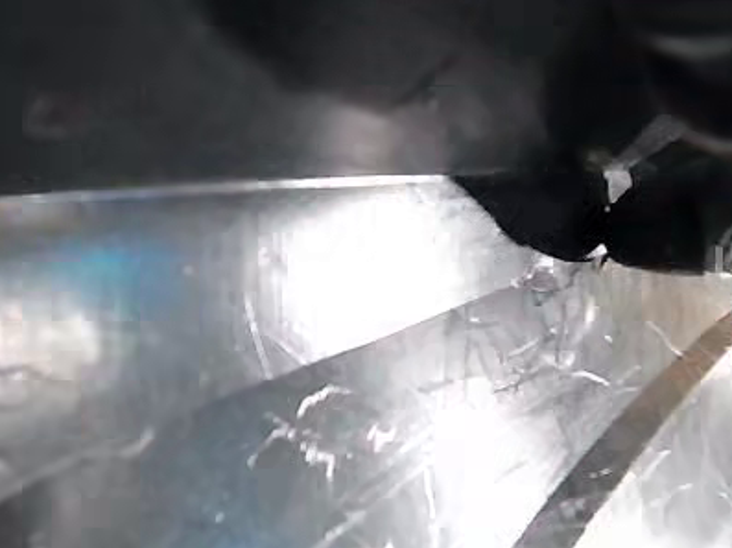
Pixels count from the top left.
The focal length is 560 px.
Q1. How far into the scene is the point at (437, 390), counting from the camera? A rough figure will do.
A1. 8 centimetres

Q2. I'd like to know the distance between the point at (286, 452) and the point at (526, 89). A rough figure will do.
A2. 5 centimetres

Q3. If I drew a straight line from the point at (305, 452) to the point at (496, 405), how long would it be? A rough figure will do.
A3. 3 centimetres

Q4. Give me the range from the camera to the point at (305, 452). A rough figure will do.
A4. 7 centimetres

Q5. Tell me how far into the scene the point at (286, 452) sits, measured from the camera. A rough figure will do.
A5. 7 centimetres

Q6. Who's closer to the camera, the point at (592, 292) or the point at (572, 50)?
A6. the point at (572, 50)

